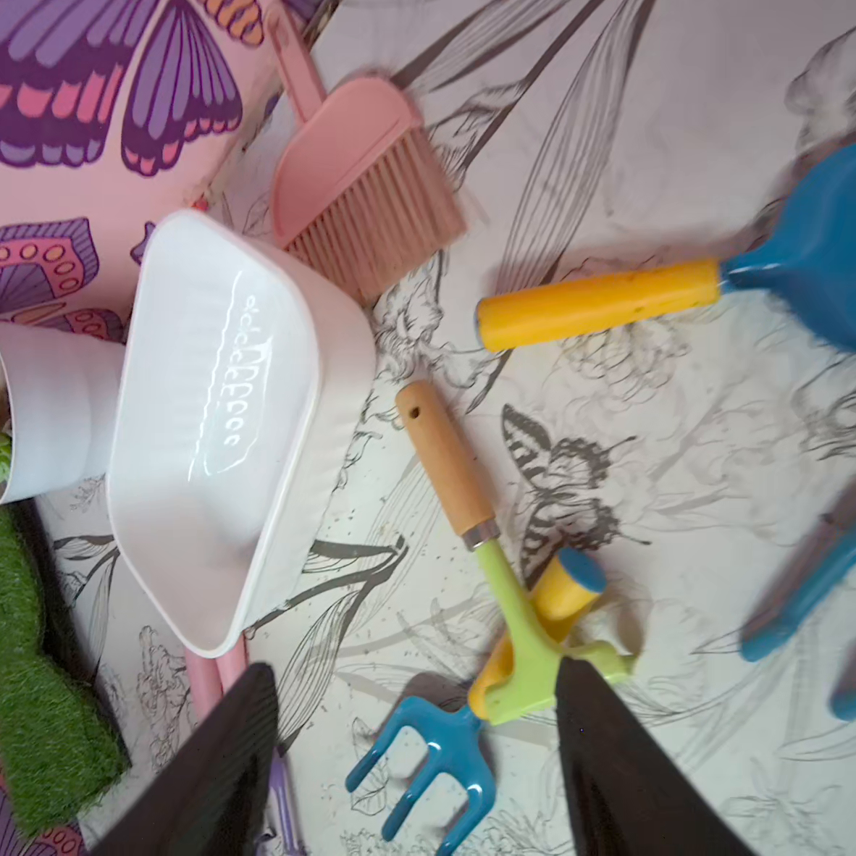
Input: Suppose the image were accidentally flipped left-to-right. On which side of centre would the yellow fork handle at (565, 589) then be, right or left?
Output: Left
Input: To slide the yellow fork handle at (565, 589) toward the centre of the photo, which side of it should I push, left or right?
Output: Right
